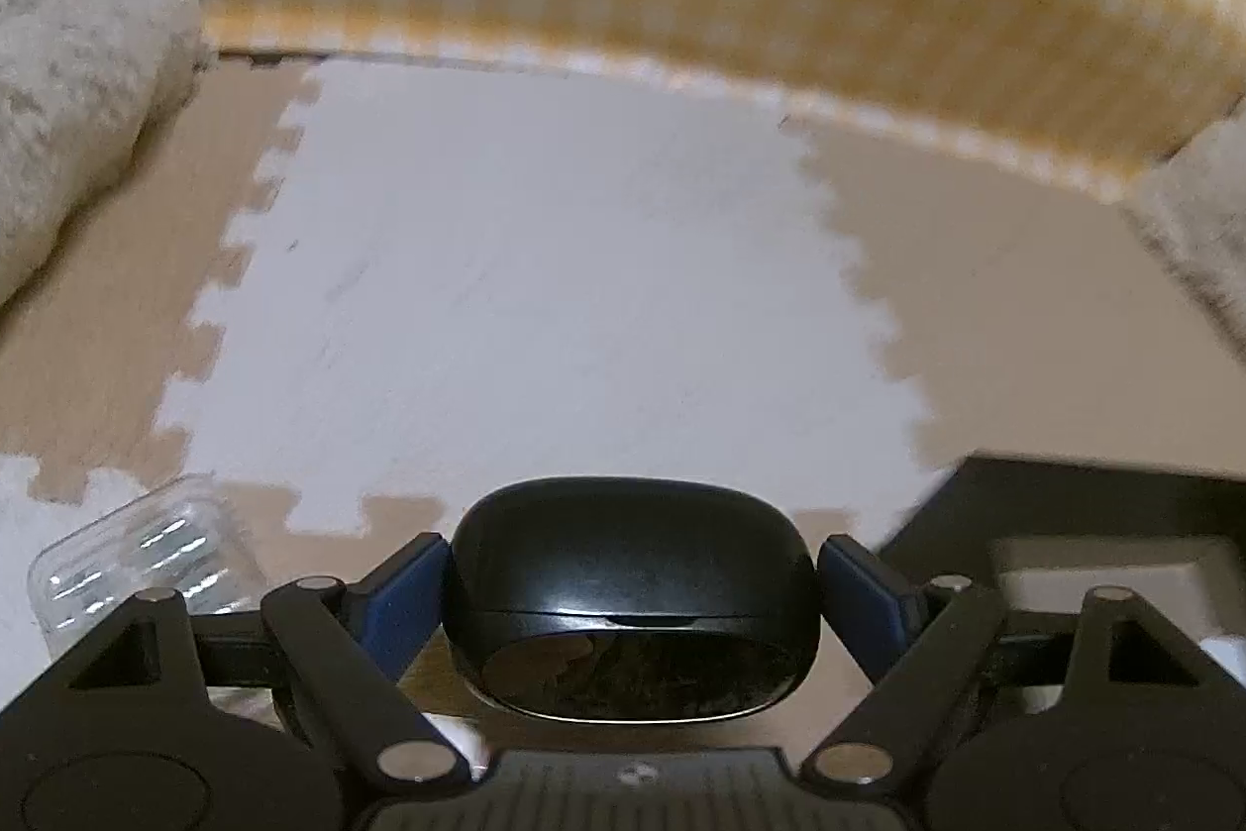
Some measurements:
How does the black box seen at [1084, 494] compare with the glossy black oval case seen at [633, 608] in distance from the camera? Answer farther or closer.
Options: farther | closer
farther
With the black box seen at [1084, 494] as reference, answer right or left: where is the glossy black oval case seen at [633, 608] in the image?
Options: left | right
left
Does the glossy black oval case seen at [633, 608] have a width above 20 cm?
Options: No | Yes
No
